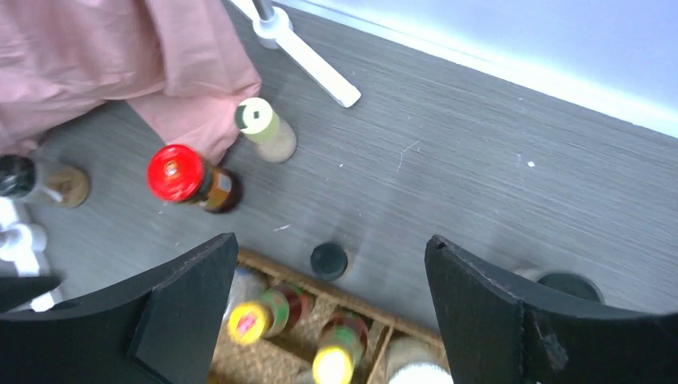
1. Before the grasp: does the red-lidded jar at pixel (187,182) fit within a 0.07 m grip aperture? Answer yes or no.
Yes.
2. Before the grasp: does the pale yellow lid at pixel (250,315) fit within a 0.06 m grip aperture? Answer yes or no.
Yes.
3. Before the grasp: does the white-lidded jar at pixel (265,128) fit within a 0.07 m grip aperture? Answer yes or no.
Yes.
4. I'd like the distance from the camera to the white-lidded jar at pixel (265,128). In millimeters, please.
It's about 412 mm away.
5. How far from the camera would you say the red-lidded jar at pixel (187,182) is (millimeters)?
The red-lidded jar at pixel (187,182) sits about 378 mm away.
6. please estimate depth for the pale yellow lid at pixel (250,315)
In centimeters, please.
About 29.0 cm from the camera.
